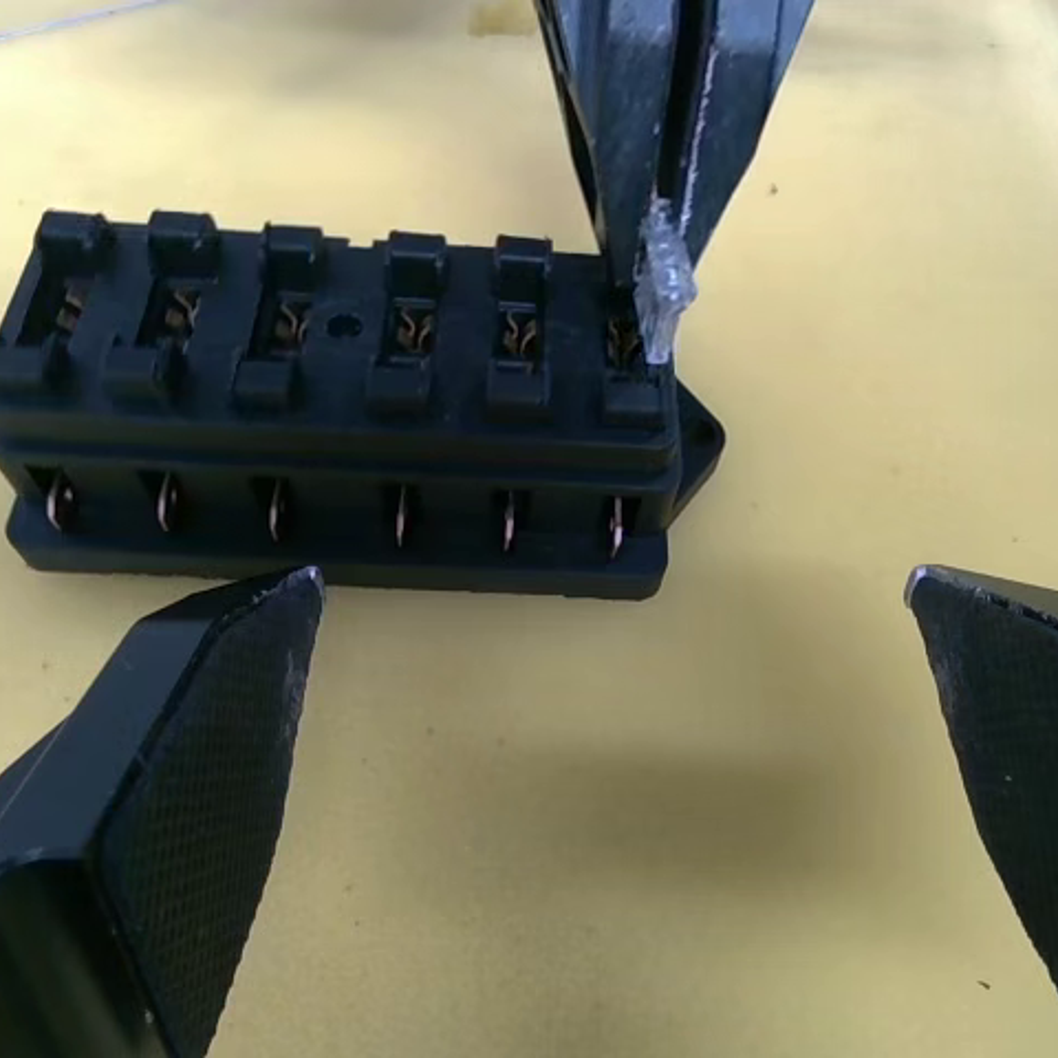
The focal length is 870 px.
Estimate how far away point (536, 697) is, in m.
0.119
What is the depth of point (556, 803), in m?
0.111
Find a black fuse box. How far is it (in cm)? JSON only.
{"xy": [411, 408], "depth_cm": 10.6}
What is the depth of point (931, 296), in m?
0.160
